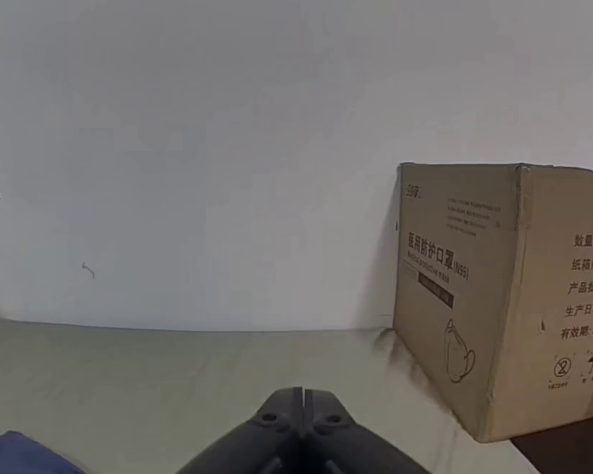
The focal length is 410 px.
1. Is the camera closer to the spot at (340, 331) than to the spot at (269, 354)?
no
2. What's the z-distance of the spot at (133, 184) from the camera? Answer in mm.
Its depth is about 1118 mm.
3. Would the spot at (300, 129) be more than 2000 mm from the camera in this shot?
no
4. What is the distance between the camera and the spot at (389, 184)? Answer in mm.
Looks like 1185 mm.
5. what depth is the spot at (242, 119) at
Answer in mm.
Close to 1117 mm.
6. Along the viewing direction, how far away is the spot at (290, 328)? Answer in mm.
About 1233 mm from the camera.
